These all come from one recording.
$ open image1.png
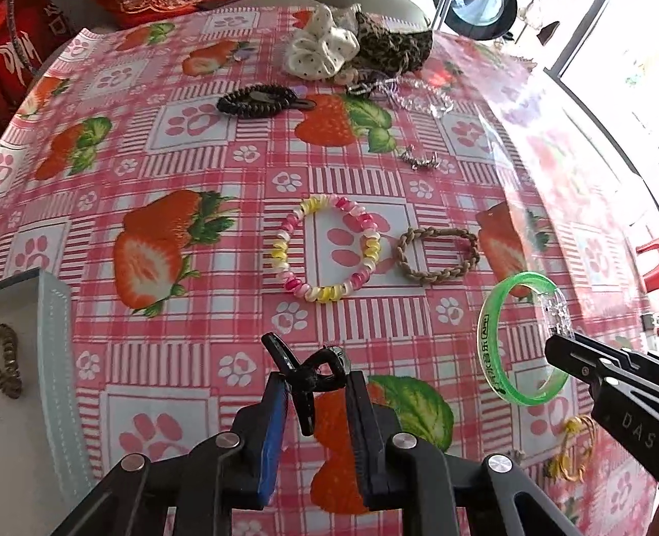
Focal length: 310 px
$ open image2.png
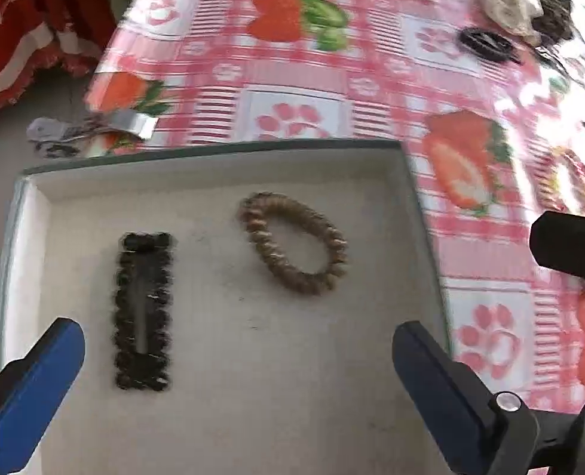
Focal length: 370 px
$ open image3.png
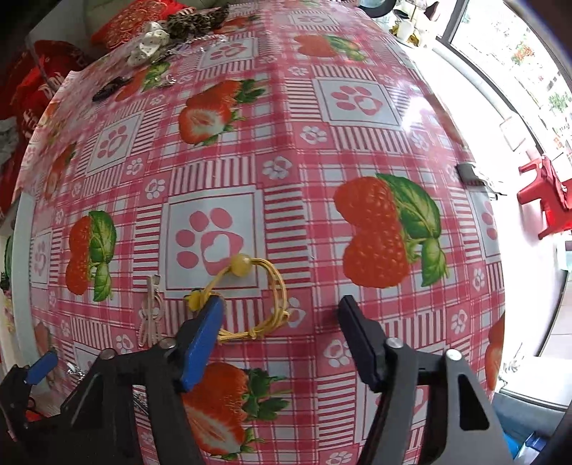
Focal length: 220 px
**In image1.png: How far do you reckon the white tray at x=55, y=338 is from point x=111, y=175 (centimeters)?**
About 13.6cm

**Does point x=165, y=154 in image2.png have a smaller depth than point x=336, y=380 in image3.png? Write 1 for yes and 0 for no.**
0

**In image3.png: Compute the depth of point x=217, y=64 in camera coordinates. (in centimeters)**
About 18.5cm

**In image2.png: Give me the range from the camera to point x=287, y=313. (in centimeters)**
About 18.0cm

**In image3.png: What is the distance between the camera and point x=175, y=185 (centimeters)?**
About 15.0cm

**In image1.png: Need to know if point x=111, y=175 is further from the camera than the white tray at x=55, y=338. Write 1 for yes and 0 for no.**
1

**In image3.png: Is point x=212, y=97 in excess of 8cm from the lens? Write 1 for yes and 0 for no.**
1

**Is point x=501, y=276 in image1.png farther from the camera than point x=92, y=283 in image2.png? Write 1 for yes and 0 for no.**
1

